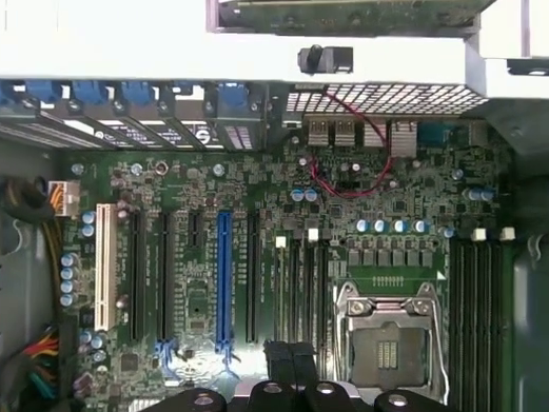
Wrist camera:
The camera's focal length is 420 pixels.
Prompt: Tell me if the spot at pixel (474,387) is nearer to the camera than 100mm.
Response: nope

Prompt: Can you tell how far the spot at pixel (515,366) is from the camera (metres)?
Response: 0.297m

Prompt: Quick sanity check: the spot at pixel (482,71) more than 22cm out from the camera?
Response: nope

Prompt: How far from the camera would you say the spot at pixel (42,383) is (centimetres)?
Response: 25.8cm

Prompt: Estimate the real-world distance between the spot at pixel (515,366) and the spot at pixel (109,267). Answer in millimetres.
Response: 294mm

